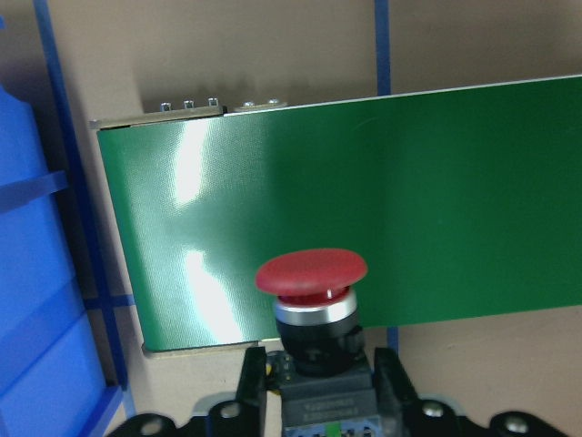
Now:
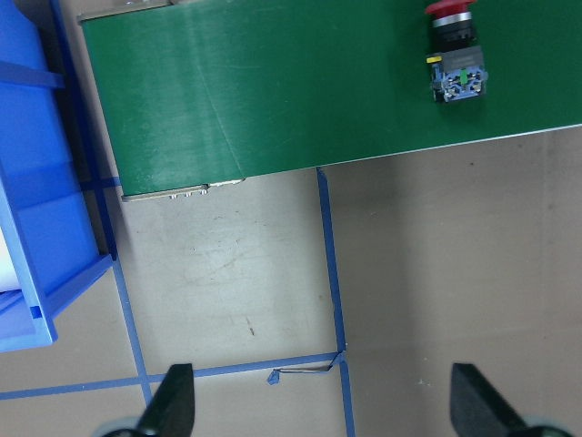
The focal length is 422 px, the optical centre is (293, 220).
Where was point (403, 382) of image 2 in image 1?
out of view
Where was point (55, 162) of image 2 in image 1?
[54, 290]
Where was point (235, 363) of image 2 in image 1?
out of view
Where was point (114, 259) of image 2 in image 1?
[124, 390]
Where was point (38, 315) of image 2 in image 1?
out of view
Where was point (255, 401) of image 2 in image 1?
out of view
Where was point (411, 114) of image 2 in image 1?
[534, 263]
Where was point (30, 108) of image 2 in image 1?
[21, 233]
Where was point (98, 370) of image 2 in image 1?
out of view
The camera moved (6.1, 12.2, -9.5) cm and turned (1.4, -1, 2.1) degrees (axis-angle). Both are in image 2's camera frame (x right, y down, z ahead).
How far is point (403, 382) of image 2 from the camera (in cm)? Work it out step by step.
Same point in image 1: out of view, so can't triangulate
Depth: about 50.9 cm
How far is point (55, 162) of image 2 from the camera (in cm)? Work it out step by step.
Same point in image 1: (54, 290)
Lens distortion: small
Corrected for the turn = (54, 290) rotated by (-1.4, 1, -2.1) degrees = (65, 308)
Disparity in y = 308 - 162 = 146 px
Pixels from centre = 308 - 220 = 88 px
Depth = (focal length * move down - pixels from centre * move ahead) / disparity = (422 * 12.2 - 88 * (-9.5)) / 146 = (5148.4 - (-836)) / 146 = 5984.4 / 146 = 41.0 cm
